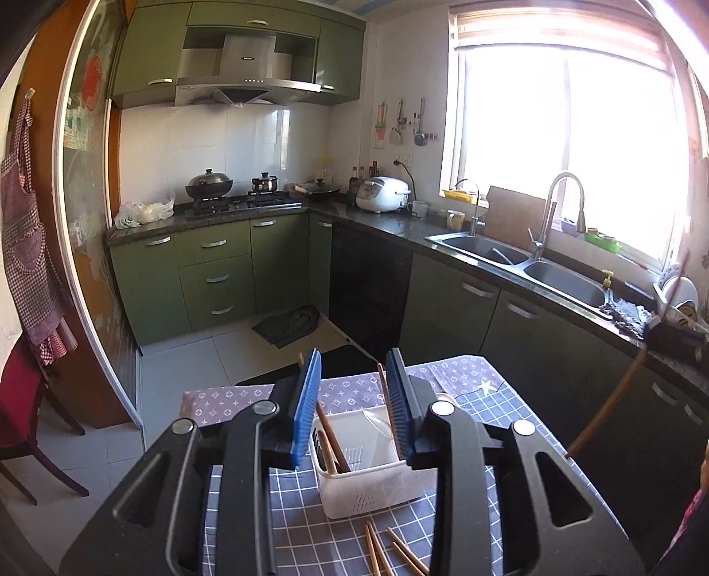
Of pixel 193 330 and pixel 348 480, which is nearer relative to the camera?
pixel 348 480

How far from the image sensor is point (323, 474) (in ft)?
0.56

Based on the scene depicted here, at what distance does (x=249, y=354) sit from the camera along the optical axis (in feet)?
5.13

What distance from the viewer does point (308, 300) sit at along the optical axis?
2014 millimetres

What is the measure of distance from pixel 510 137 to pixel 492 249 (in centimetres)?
72.4

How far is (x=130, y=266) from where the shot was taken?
1137 millimetres

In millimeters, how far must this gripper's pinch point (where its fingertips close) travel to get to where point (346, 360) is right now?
1479

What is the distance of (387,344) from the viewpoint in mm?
1380

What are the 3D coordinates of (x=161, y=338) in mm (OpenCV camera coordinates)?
(-1216, 305, 1411)

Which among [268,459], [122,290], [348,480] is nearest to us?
[268,459]

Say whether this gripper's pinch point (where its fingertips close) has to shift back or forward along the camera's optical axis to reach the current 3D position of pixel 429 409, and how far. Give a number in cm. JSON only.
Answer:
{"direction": "back", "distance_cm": 5.2}

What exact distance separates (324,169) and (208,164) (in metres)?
0.97

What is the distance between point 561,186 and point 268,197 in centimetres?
179.7

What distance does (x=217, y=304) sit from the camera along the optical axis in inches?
62.23

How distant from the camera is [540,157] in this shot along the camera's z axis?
41.28 inches

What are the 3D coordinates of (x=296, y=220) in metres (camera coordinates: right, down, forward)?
(-0.352, -0.446, 1.676)

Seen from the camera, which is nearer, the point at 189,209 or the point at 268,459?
the point at 268,459

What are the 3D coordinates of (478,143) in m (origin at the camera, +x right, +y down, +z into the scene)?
(0.749, -0.870, 1.325)

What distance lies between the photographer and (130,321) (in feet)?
4.07

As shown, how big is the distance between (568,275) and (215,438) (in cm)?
126.8

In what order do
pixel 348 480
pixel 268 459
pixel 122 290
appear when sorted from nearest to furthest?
1. pixel 268 459
2. pixel 348 480
3. pixel 122 290

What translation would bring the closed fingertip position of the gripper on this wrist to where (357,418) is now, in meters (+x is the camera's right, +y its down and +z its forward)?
(0.005, 0.082, 0.099)

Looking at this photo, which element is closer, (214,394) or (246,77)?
(214,394)

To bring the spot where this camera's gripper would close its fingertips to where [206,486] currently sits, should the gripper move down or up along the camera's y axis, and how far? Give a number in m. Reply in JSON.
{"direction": "down", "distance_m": 0.024}

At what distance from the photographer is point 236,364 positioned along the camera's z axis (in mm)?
1457

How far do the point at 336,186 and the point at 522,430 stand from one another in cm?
204.1

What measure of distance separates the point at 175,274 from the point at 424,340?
4.529 feet
